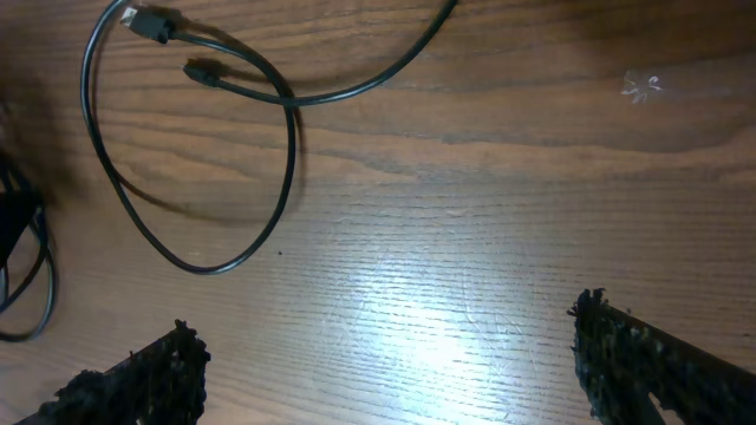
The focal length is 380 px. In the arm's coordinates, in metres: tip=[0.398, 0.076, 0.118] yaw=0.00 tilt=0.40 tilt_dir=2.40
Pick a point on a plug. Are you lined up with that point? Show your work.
Plug: at (143, 19)
Going straight down, the gripper lands at: (443, 237)
Offset right in the picture: about -0.182 m
Offset up in the picture: about 0.127 m
Picture right, in the arm's axes = (cos(yaw), sin(yaw)) = (cos(0.00), sin(0.00)) = (1.000, 0.000)
Picture up, in the arm's axes = (-sin(yaw), cos(yaw)) = (0.000, 1.000)
Move = offset right * picture right + offset up * picture up = -0.182 * (1.000, 0.000) + 0.127 * (0.000, 1.000) = (-0.182, 0.127) m
Goal = tip + move = (0.398, 0.076) + (-0.182, 0.127) = (0.216, 0.203) m
Distance to move = sqrt((-0.182)^2 + 0.127^2) = 0.222 m
Lined up (within 0.02 m)? 0.222 >= 0.02, so no
